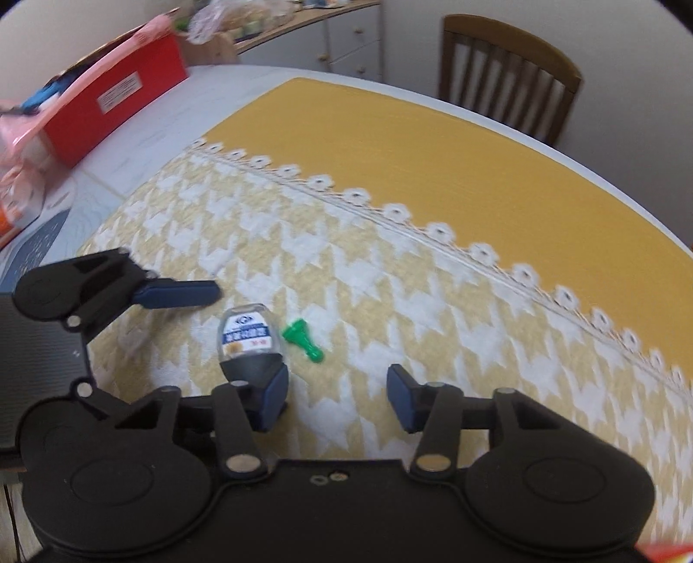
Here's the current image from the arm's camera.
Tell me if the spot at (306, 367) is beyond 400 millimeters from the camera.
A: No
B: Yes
A
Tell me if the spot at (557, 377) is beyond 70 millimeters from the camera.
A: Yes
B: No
A
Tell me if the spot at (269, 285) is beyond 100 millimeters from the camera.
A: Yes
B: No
A
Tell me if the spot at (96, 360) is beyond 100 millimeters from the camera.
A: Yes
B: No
A
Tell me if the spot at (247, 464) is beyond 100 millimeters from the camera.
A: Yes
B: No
B
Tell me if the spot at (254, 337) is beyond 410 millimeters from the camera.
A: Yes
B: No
B
